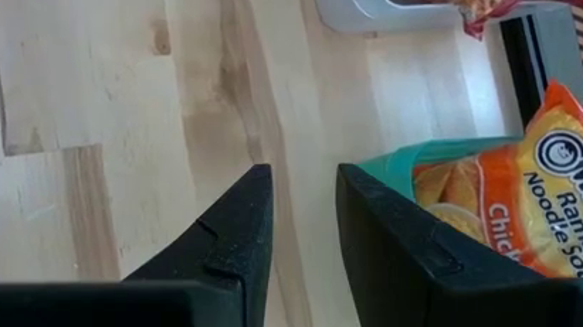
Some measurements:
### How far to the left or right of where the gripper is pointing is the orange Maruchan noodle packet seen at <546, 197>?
0.130m right

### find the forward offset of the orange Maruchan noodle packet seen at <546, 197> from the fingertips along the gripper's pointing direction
Approx. 0.109m

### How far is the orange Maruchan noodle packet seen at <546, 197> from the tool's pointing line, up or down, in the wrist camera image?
0.067m down

